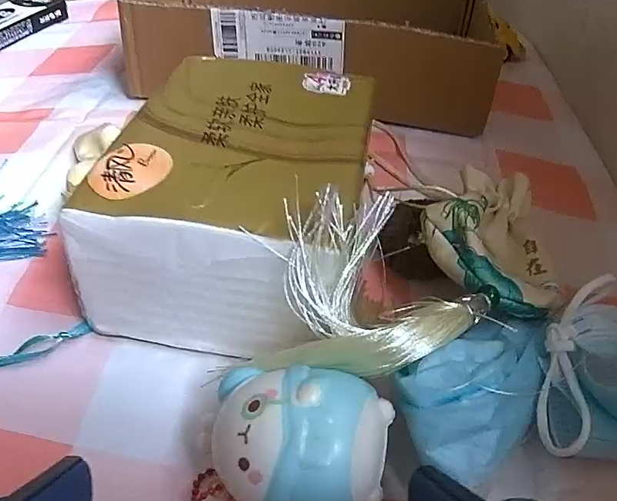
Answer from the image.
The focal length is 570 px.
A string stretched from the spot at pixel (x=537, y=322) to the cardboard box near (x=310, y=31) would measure 20.5 cm.
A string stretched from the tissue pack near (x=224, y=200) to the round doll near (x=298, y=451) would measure 8.1 cm.
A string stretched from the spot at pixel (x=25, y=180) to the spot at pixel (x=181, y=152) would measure 14.2 cm.
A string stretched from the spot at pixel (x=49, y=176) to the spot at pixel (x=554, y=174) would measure 29.0 cm.
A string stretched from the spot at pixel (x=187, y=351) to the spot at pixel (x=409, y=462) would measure 9.0 cm.
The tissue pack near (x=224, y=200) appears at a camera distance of 17.9 cm.
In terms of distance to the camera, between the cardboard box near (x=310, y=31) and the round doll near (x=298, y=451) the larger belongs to the cardboard box.
